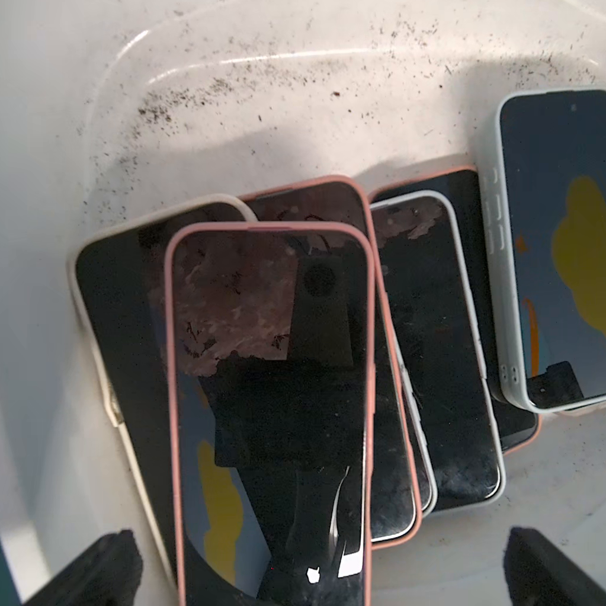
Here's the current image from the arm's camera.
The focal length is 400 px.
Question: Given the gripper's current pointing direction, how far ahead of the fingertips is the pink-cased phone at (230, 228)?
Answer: About 3.2 inches

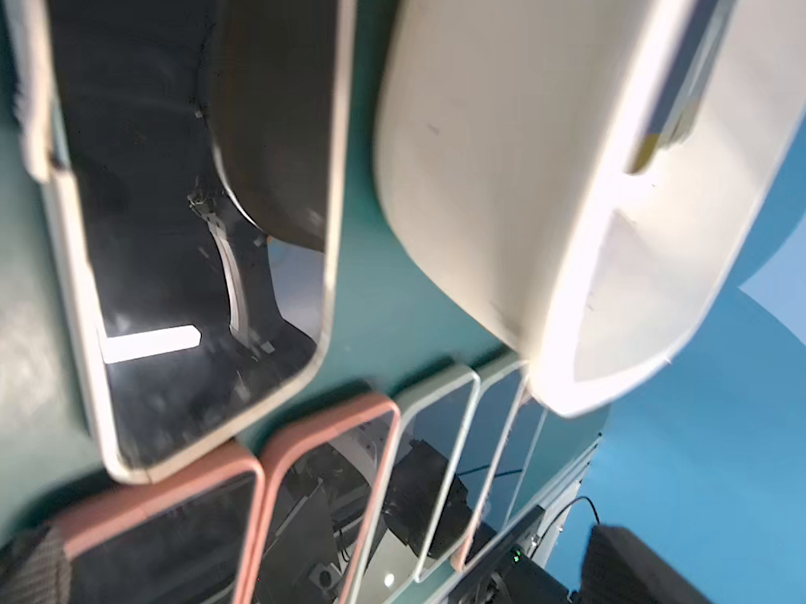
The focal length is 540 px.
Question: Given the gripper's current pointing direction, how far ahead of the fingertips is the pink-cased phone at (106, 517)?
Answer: About 1.3 inches

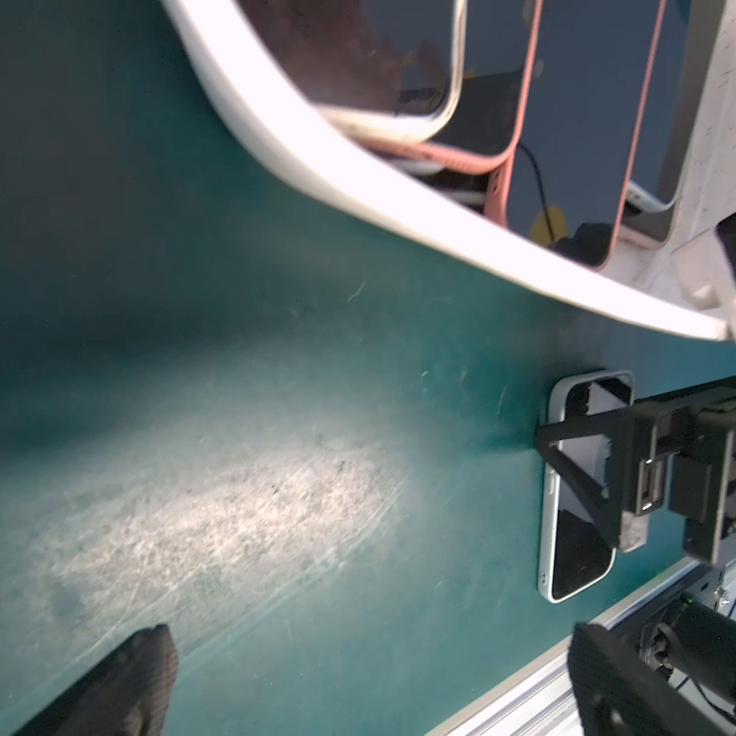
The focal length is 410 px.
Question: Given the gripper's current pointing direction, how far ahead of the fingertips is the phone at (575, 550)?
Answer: About 5.9 inches

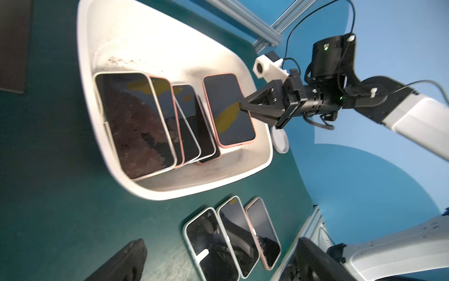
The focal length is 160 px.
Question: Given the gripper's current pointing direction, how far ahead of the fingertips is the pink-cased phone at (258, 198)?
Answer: About 9.9 inches

